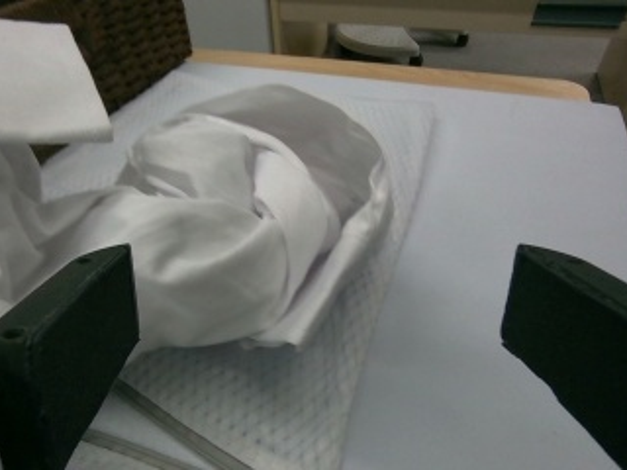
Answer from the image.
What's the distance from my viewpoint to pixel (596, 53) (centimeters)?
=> 180.8cm
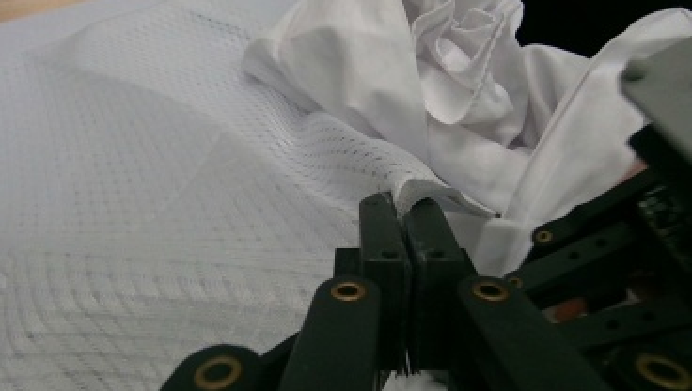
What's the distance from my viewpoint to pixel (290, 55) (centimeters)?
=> 24.8cm
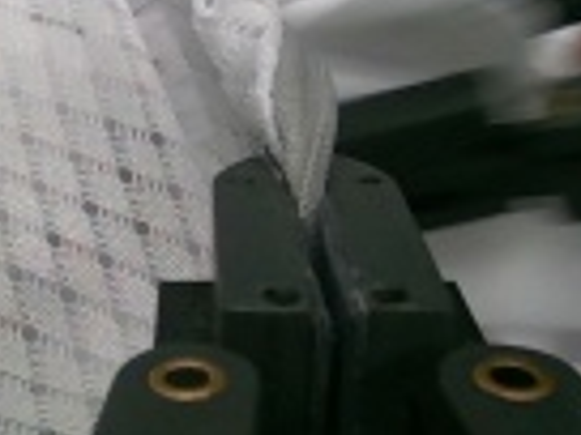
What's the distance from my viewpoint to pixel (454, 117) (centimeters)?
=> 11.7cm
